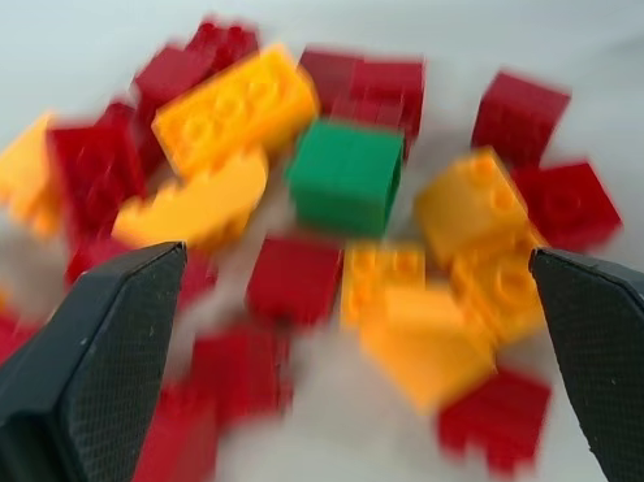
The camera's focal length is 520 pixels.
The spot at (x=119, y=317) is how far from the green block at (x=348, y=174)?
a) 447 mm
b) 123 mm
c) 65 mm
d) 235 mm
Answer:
b
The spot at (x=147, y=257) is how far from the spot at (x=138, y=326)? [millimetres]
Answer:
14 mm
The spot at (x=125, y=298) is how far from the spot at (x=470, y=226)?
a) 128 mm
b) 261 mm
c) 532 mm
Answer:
a
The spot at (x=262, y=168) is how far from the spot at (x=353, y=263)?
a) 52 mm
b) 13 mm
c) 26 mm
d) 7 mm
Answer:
a
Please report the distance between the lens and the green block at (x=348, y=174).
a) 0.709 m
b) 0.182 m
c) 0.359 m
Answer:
b
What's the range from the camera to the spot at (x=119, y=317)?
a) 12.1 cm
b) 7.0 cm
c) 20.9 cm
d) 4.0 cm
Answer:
b
